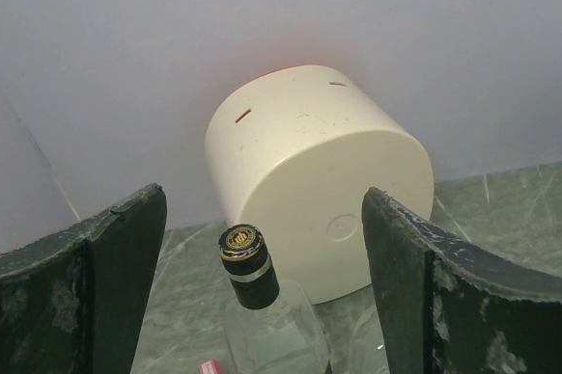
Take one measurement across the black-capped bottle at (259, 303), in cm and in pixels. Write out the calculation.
True span ≈ 5.8 cm
Edges: (225, 310), (305, 295)
Span in pixels = sqrt((305 - 225)^2 + (310 - 295)^2) = 81 px
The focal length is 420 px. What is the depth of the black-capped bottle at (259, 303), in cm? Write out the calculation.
Depth = focal length * true span / span in pixels = 420 * 5.8 / 81 = 30.1 cm
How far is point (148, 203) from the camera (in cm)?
12.8
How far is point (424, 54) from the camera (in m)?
0.554
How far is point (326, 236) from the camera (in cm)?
44.2
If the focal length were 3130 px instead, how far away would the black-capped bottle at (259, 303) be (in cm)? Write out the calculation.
Depth = focal length * true span / span in pixels = 3130 * 5.8 / 81 = 224.1 cm
